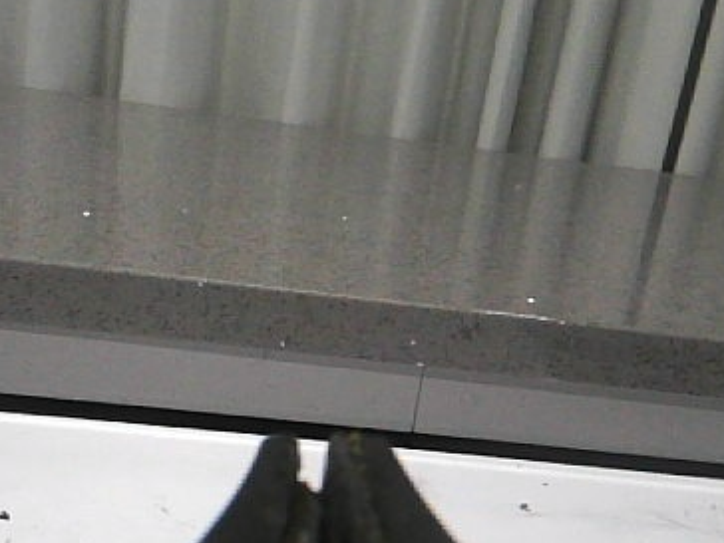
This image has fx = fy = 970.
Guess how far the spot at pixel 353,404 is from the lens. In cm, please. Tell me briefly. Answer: 60.6 centimeters from the camera.
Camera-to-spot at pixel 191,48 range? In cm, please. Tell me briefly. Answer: 115.3 centimeters from the camera.
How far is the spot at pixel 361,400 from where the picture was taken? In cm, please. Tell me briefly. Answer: 60.5 centimeters, roughly.
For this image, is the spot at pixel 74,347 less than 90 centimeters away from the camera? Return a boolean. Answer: true
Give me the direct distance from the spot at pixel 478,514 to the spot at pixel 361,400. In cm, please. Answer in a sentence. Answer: I'd say 10.4 centimeters.
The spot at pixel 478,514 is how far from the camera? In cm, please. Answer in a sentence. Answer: I'd say 54.6 centimeters.
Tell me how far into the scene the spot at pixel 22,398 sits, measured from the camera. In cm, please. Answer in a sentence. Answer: The spot at pixel 22,398 sits about 58.8 centimeters away.
